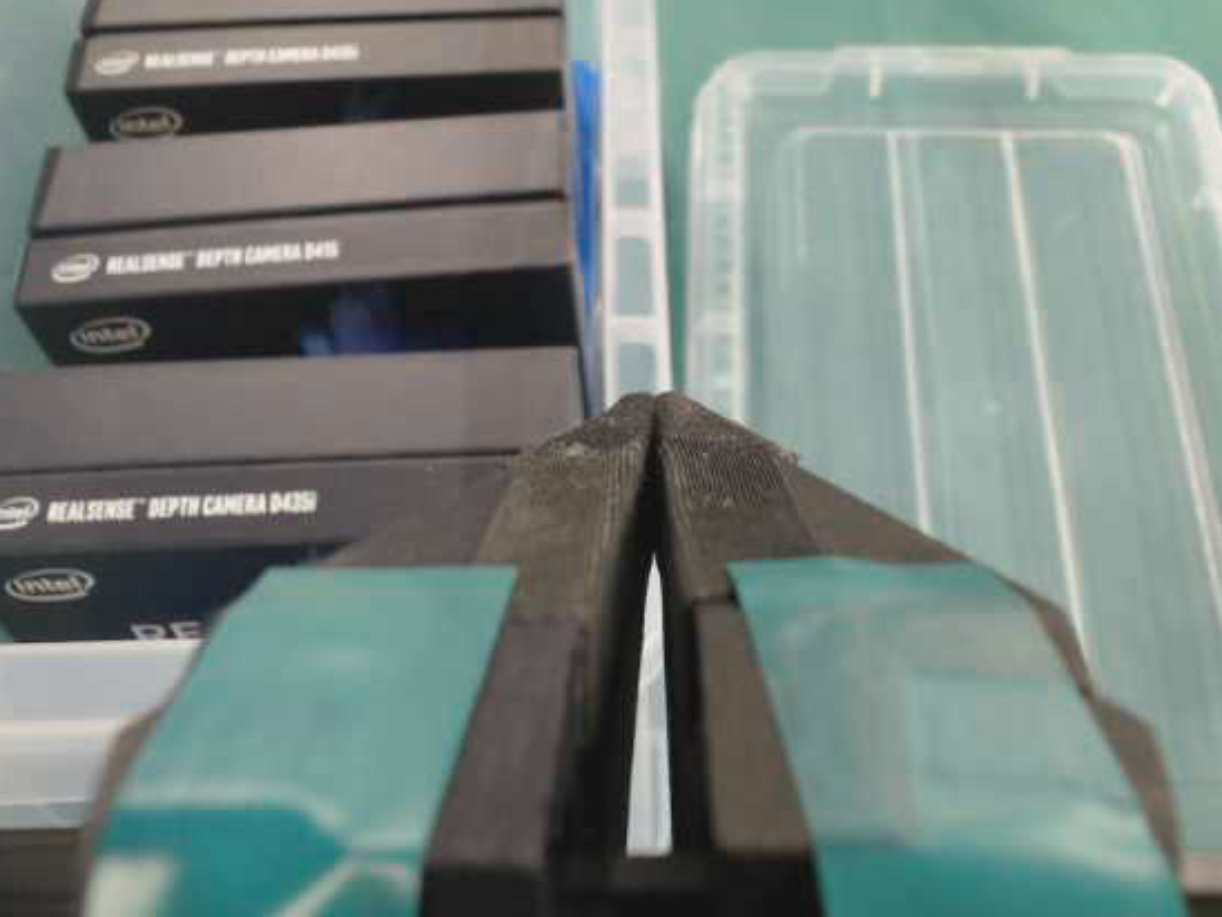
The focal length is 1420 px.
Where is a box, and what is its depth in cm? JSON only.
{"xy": [137, 85], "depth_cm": 40.9}
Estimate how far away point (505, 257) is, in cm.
36.9
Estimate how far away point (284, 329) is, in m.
0.38
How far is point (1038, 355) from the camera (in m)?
0.49
